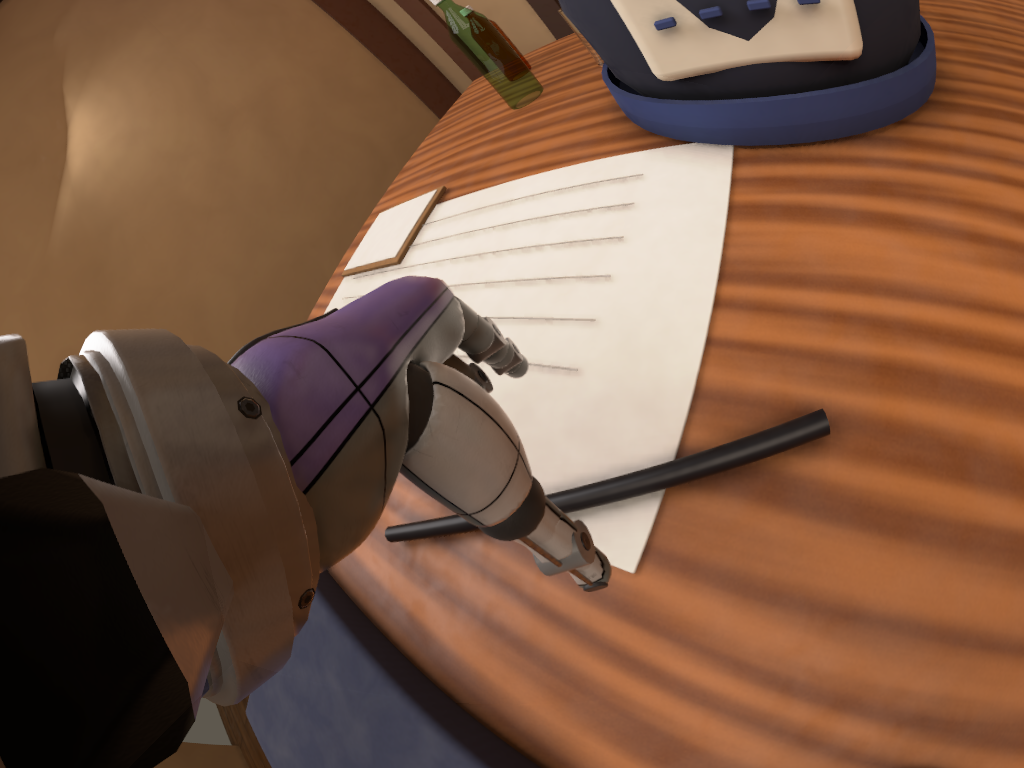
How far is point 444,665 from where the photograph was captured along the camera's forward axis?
26.4cm

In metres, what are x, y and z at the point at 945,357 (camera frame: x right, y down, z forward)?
(0.261, -0.016, 0.145)

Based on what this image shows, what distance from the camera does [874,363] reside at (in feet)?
0.584

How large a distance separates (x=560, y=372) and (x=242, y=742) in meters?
3.137

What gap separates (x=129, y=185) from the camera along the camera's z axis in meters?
0.937

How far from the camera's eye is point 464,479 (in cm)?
9.4

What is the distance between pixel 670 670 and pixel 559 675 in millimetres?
73

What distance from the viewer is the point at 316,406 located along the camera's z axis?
0.204 feet

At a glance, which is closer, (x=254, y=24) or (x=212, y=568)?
(x=212, y=568)

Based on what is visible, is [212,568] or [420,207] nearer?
[212,568]

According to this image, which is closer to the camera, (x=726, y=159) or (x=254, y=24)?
(x=726, y=159)

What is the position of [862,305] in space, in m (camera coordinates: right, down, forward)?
(0.229, -0.051, 0.194)

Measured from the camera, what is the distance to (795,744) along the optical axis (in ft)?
0.378

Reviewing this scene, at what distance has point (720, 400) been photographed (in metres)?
0.236

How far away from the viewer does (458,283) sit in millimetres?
474

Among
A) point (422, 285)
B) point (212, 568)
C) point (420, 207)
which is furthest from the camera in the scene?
point (420, 207)

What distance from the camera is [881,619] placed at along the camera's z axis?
0.122 meters

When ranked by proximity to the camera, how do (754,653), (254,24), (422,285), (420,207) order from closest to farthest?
(422,285) < (754,653) < (420,207) < (254,24)

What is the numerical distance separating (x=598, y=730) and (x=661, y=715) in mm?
42

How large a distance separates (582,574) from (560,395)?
186 millimetres

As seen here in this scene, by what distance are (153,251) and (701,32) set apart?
1.772 m

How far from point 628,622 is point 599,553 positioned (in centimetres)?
11.1

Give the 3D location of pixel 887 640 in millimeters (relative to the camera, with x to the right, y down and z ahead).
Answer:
(192, 131, 114)
